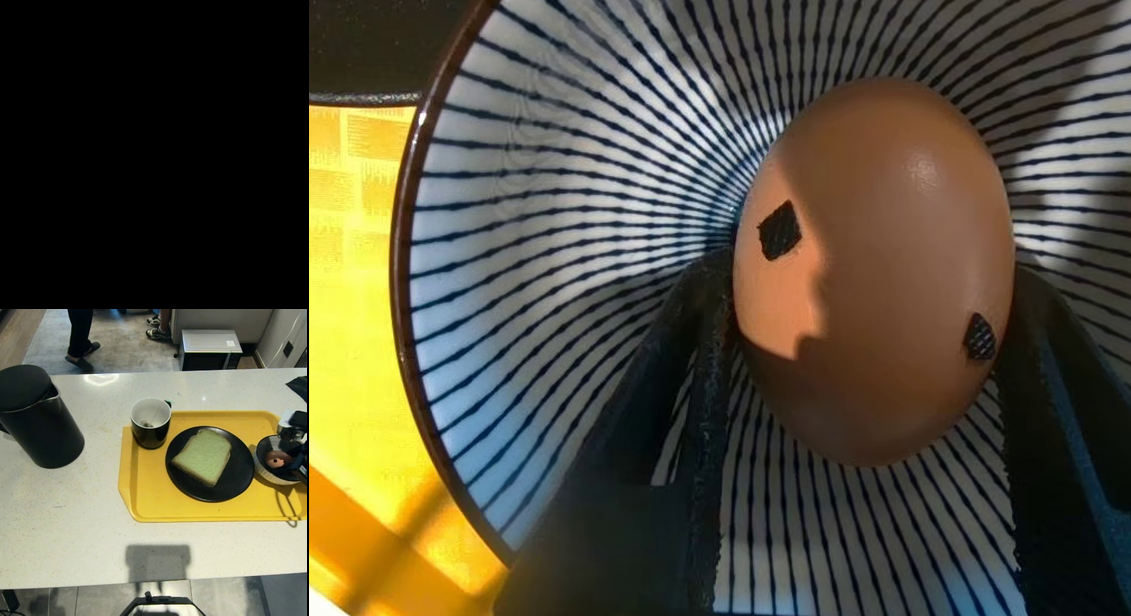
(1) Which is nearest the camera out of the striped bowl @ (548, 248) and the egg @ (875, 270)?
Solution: egg
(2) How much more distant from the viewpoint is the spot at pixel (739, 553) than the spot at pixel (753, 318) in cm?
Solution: 2.3
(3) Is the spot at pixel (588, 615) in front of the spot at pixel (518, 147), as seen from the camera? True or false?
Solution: true
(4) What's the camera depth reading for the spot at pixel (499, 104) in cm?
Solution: 9.1
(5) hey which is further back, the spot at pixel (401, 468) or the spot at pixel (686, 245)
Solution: spot at pixel (401, 468)
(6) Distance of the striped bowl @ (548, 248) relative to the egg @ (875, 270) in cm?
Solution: 5.0
